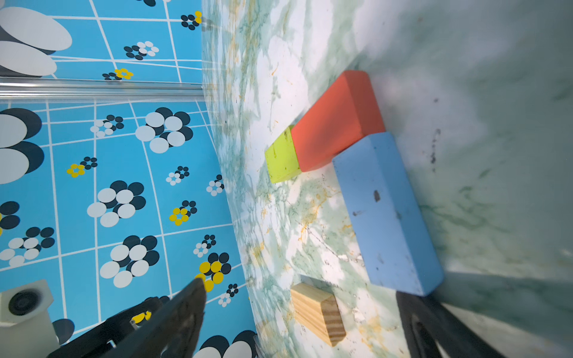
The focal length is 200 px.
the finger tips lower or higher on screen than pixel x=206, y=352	Higher.
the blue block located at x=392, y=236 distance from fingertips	4.9 centimeters.
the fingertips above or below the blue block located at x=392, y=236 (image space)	Below.
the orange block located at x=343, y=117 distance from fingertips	7.9 centimeters.
